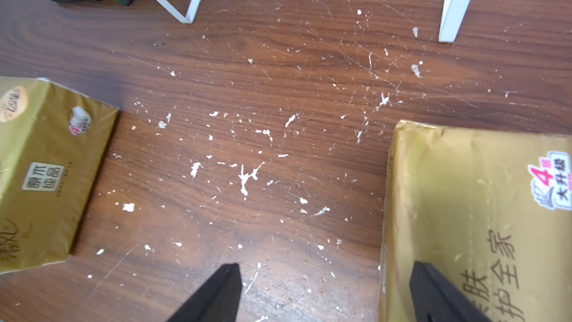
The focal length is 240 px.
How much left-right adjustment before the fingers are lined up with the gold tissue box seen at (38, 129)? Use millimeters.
left: 261 mm
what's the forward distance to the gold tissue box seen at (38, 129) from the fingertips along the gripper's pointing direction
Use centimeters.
approximately 13.5 cm
